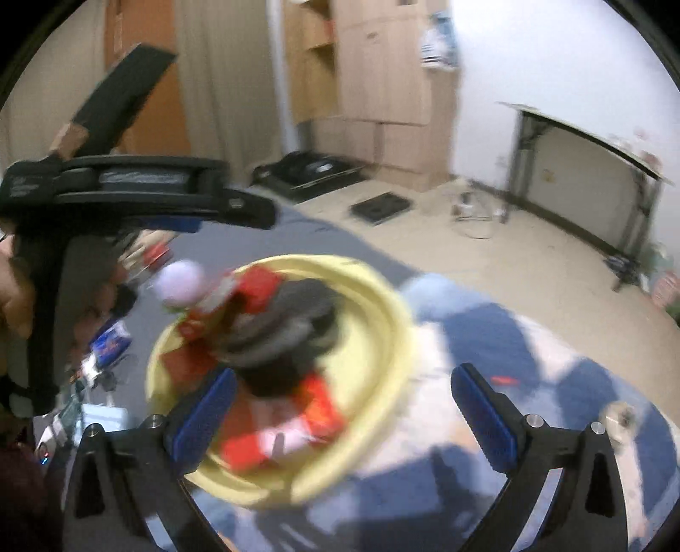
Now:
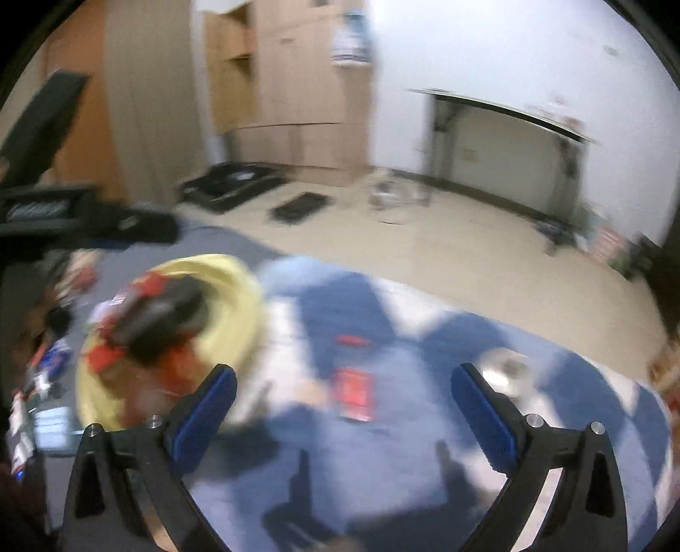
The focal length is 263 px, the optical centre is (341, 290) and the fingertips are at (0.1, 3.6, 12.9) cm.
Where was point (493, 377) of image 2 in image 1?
[610, 426]
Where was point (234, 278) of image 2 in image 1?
[377, 294]
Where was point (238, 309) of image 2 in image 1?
[375, 328]
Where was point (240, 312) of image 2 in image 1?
[378, 332]
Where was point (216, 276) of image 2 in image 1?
[354, 287]
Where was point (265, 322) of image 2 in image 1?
[415, 351]
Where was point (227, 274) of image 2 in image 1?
[369, 287]
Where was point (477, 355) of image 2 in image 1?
[602, 404]
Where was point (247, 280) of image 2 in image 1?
[392, 298]
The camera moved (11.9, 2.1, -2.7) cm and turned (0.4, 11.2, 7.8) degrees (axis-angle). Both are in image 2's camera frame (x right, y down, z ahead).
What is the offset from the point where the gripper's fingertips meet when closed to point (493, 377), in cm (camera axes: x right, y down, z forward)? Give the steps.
Same point in image 1: (610, 426)
Lens distortion: too large to triangulate
Depth ≈ 21.0 cm
Right of the camera ≈ 14.5 cm
Down from the camera ≈ 8.2 cm
Offset = (right, down, depth) - fingertips = (14.5, 8.2, 21.0) - (0.1, 3.6, 12.9) = (14.4, 4.6, 8.1) cm
Between the fingers? no
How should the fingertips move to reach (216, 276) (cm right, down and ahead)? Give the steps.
Same point in image 1: (354, 287)
Lens distortion: too large to triangulate
Depth ≈ 31.8 cm
Right of the camera ≈ -16.3 cm
Down from the camera ≈ -1.9 cm
Offset = (right, down, depth) - fingertips = (-16.3, -1.9, 31.8) - (0.1, 3.6, 12.9) = (-16.4, -5.5, 18.9) cm
Between the fingers? no
